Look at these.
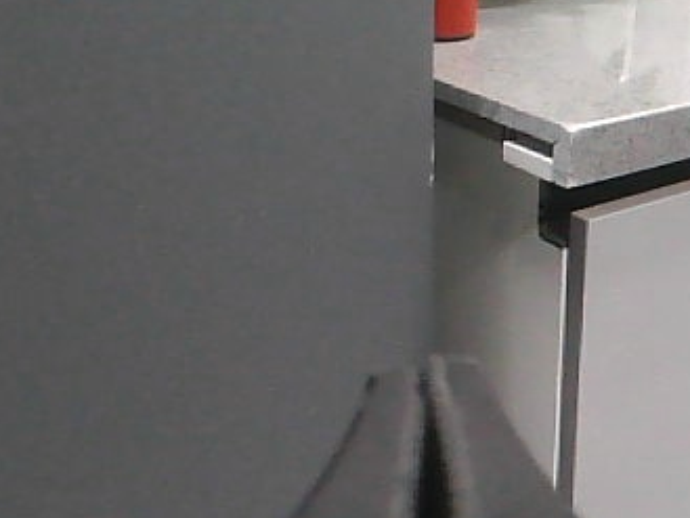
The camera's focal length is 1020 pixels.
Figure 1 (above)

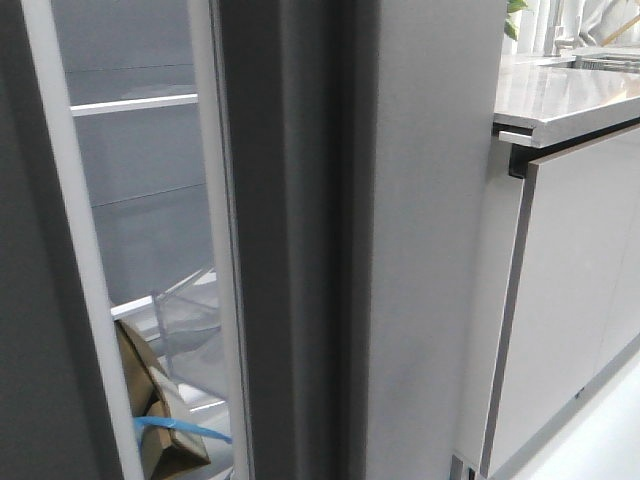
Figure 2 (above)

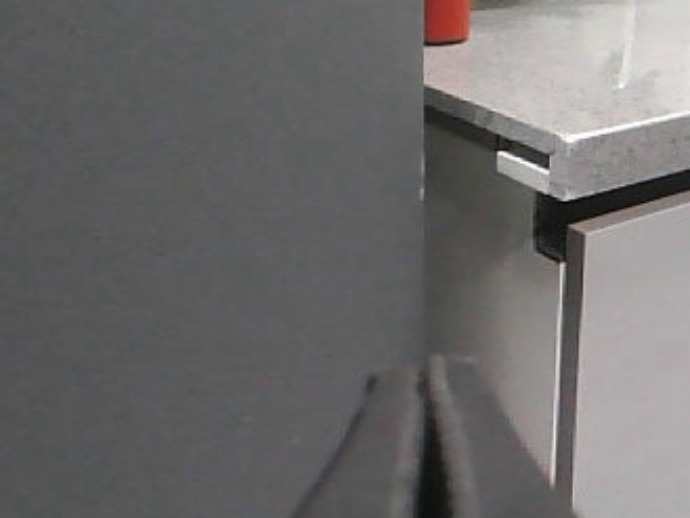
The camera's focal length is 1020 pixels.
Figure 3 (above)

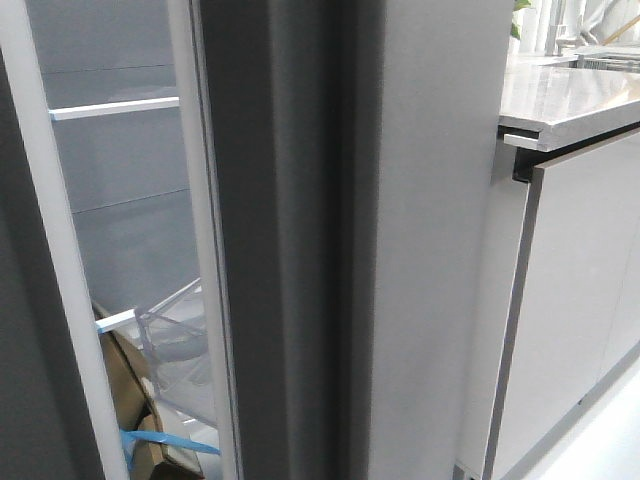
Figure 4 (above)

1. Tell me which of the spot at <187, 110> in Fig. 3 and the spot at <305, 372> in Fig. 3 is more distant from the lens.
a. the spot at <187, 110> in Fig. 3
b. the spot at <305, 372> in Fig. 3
b. the spot at <305, 372> in Fig. 3
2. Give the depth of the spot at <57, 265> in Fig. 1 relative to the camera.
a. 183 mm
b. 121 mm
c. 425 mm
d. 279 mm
c. 425 mm
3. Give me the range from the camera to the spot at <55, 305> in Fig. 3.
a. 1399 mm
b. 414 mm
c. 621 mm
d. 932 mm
b. 414 mm
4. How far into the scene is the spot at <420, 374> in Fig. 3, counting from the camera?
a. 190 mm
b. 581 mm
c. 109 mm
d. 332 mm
c. 109 mm
